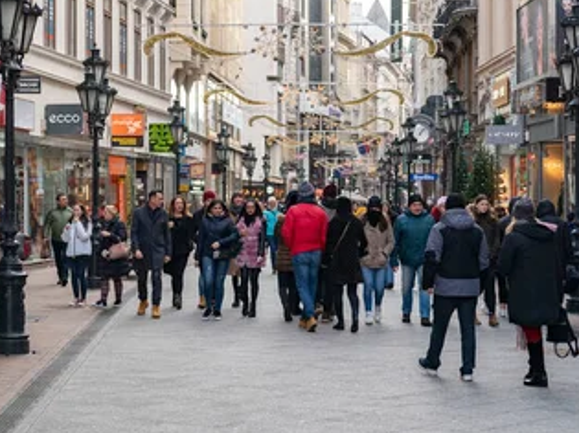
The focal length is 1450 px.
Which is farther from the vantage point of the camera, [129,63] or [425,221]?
[129,63]

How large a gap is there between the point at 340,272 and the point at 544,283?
611cm

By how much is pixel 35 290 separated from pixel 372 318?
8.53 m

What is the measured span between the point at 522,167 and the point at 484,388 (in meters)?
30.5

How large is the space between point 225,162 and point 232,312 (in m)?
37.0

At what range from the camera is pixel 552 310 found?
495 inches

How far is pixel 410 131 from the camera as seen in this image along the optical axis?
157ft

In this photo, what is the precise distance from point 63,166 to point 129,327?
20.5m

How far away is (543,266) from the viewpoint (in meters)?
12.7

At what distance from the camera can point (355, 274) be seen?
1857cm

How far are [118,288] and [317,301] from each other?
3.99 m

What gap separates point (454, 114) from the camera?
36.5 metres

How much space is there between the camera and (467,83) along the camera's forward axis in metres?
57.2

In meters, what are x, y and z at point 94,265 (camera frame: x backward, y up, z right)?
(-26.08, -0.88, -3.52)

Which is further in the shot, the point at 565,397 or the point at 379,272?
the point at 379,272

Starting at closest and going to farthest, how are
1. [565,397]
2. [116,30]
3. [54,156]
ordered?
[565,397] → [54,156] → [116,30]

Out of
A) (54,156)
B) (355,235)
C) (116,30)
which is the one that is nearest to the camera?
(355,235)

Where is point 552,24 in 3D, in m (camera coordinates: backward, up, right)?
(-30.26, 4.00, 5.47)

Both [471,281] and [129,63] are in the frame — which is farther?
[129,63]

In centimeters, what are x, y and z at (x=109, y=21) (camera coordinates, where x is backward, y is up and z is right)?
(-4466, 607, -559)

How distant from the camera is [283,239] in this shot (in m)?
19.2

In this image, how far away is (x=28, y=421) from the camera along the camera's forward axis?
10581 millimetres

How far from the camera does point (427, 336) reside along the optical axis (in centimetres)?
1768
